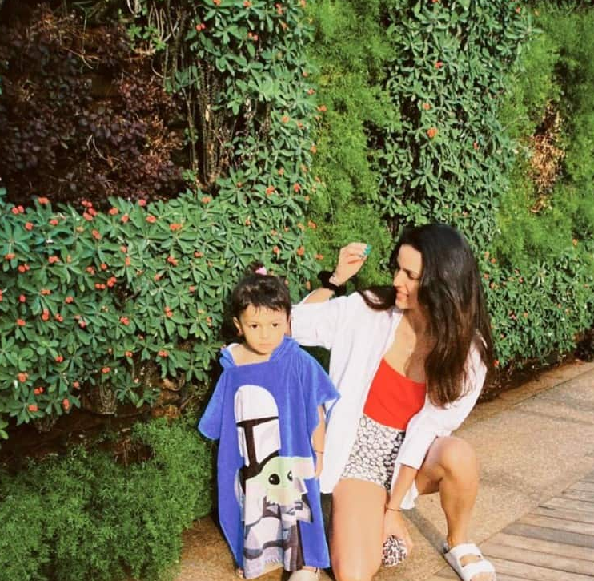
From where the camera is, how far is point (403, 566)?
295 centimetres

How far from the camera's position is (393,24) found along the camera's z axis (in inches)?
161

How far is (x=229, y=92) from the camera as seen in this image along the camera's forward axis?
3.12 metres

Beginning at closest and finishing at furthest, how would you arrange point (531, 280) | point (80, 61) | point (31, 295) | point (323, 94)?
point (31, 295) < point (80, 61) < point (323, 94) < point (531, 280)

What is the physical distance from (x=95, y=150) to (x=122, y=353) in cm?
90

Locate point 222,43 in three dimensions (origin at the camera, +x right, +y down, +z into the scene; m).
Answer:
(-0.31, -1.02, 2.98)

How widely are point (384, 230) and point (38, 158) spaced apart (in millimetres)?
2067

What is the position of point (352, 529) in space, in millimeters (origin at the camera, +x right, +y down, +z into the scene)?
(223, 955, 2837)

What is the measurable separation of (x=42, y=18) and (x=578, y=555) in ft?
10.3

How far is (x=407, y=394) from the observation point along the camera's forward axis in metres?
3.07

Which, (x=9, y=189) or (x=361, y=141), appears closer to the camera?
(x=9, y=189)

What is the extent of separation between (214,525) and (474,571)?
1.21 meters

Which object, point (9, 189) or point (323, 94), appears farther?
point (323, 94)

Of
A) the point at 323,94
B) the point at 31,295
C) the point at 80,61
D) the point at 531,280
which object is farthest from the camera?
the point at 531,280

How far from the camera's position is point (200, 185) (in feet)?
11.0

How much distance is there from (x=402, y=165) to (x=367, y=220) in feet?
1.35

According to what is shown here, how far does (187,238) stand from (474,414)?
299 cm

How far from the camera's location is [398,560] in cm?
296

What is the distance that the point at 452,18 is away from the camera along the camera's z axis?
4080 millimetres

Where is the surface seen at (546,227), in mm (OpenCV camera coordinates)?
(2023, -507, 5707)

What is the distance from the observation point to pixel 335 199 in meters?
3.99

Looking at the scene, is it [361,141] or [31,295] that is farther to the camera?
[361,141]

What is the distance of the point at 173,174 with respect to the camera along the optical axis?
3.28 meters
